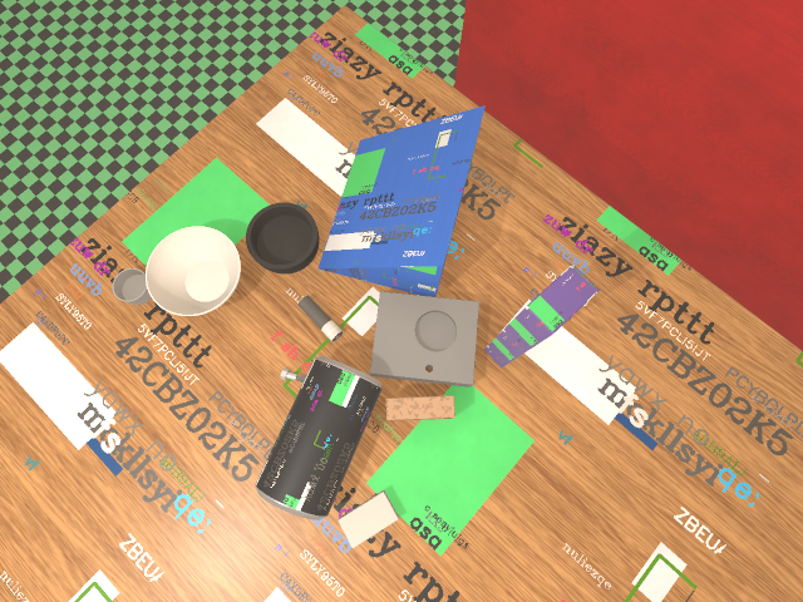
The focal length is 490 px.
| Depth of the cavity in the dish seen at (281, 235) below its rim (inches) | 0.7 |
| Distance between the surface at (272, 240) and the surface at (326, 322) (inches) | 4.2 |
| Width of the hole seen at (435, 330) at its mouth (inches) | 1.5 |
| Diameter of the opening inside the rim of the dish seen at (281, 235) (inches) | 2.4 |
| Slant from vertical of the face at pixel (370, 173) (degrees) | 50 |
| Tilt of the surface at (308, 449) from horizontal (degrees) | 0 |
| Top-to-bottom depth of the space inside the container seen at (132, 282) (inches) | 0.5 |
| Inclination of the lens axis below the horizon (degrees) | 75 |
